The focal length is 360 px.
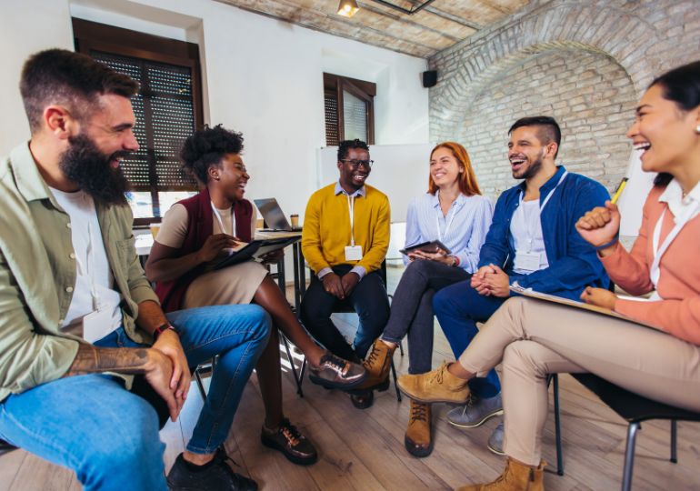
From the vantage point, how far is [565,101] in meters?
4.56

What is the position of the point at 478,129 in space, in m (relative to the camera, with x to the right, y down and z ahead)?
(2.04, -1.84, 5.64)

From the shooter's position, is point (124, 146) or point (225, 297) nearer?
point (124, 146)

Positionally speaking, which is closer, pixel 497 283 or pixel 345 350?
pixel 497 283

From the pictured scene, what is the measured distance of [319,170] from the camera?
493 centimetres

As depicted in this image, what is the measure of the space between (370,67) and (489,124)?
6.74ft

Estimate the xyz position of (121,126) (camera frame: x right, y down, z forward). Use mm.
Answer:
(-653, -339, 1018)

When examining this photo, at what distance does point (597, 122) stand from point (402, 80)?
2.83 metres

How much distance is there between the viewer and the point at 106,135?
0.99 metres

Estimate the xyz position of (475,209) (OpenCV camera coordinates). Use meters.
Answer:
(0.69, -0.20, 1.98)

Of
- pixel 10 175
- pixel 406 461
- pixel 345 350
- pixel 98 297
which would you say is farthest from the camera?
pixel 345 350

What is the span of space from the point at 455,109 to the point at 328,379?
17.5 ft

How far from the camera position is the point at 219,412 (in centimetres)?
122

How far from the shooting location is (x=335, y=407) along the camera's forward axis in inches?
70.4

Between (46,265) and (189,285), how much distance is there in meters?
0.75

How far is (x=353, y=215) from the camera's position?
215cm

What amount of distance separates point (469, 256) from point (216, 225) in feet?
4.36

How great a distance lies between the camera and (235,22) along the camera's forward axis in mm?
4266

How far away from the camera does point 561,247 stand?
1548 millimetres

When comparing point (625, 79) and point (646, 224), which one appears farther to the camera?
point (625, 79)

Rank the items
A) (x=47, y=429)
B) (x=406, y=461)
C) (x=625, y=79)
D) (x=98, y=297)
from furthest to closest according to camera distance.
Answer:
(x=625, y=79) > (x=406, y=461) > (x=98, y=297) > (x=47, y=429)

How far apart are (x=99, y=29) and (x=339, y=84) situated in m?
2.96

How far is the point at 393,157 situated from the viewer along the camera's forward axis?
16.9 feet
